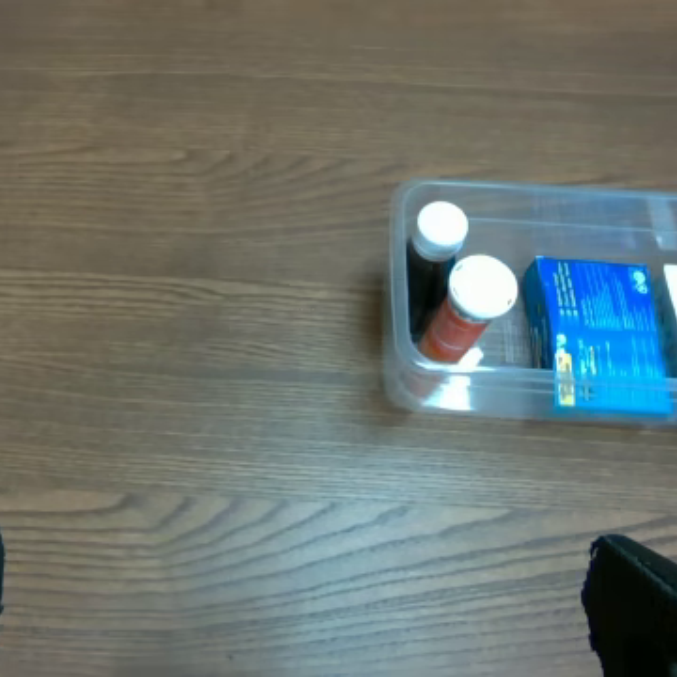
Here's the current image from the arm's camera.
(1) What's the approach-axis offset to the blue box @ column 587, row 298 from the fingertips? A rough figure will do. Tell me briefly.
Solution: 325 millimeters.
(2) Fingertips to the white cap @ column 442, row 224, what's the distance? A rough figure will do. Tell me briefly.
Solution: About 285 millimeters straight-line.
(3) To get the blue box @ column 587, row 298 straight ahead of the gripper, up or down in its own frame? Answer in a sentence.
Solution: It's down.
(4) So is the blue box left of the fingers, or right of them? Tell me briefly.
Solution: Right, no doubt.
